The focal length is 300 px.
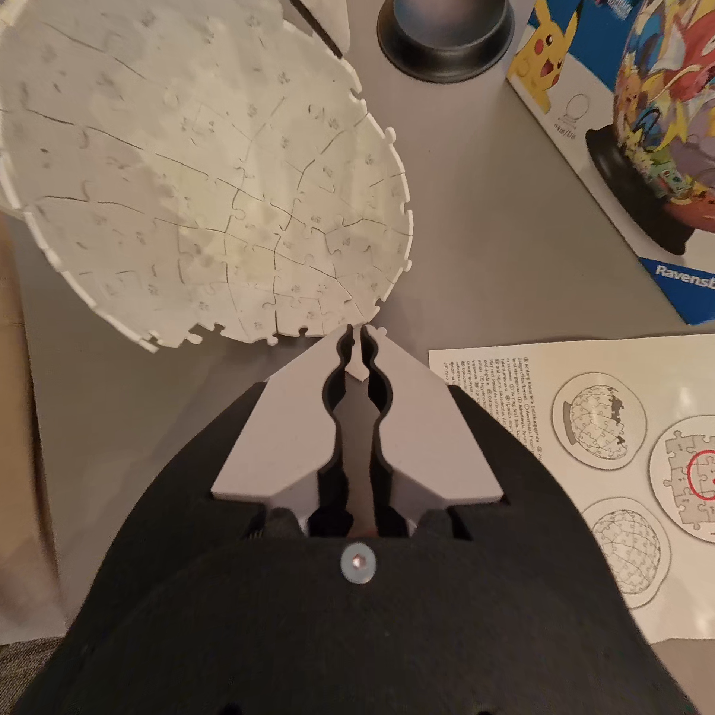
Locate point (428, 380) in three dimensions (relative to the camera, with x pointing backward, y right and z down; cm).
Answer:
(-9.7, 2.3, 0.8)

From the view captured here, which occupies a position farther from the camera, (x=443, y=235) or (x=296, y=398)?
(x=443, y=235)

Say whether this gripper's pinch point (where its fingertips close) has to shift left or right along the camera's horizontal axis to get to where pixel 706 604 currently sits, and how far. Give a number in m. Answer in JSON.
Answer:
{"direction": "right", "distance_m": 0.170}

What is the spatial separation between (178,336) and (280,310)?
0.058 metres

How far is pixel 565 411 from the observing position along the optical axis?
163mm

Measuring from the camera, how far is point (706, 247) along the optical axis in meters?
0.142

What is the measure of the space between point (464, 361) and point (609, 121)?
0.466 feet

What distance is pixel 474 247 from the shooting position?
181mm

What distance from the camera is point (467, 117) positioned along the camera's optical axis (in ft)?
0.635

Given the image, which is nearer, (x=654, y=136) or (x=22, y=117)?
(x=22, y=117)

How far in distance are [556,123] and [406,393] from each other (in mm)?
203

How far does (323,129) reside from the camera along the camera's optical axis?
5.23 inches

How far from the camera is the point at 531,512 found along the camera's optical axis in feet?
0.200

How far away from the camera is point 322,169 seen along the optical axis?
148 mm

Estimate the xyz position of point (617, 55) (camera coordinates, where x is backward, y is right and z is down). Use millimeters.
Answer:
(-139, 120, -140)

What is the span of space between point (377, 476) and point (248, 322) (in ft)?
0.389

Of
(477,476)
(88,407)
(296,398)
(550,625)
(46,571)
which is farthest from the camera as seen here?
(46,571)

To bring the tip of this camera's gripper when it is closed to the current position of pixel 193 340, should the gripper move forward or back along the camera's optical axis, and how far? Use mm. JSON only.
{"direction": "back", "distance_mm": 19}

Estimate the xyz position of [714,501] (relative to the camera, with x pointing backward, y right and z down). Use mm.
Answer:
(-154, 183, 74)

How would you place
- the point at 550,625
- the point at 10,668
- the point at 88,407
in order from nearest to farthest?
1. the point at 550,625
2. the point at 88,407
3. the point at 10,668

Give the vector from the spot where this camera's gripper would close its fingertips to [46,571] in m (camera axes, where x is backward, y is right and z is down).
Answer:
(-0.051, -0.212, 0.160)

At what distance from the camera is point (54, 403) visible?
0.588ft

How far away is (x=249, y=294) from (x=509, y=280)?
15.1 cm

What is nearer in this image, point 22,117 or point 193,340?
point 22,117

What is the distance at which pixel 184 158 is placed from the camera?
0.134 meters

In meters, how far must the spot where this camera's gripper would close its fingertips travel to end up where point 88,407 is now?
0.168
